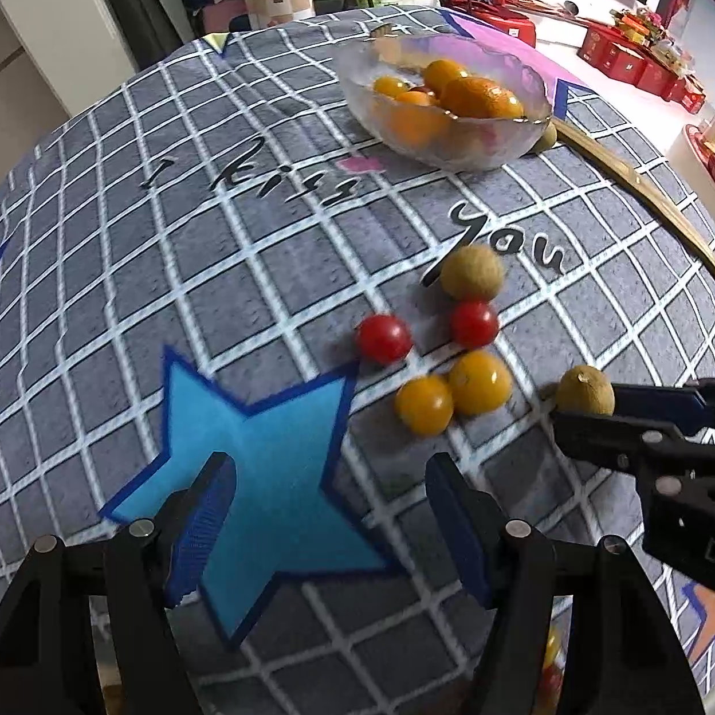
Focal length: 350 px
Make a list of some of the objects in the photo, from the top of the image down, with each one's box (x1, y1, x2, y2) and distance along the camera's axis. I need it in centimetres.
1. clear glass bowl: [332, 33, 552, 171]; 13.5 cm
2. yellow cherry tomato: [372, 75, 410, 99]; 16.7 cm
3. orange tangerine: [441, 77, 524, 119]; 12.7 cm
4. orange tangerine: [396, 91, 435, 106]; 14.2 cm
5. orange tangerine: [384, 101, 452, 148]; 13.3 cm
6. red cherry tomato: [450, 301, 499, 349]; 12.7 cm
7. red cherry tomato: [357, 314, 413, 365]; 12.9 cm
8. yellow cherry tomato: [448, 350, 512, 415]; 11.8 cm
9. yellow cherry tomato: [395, 375, 454, 436]; 11.9 cm

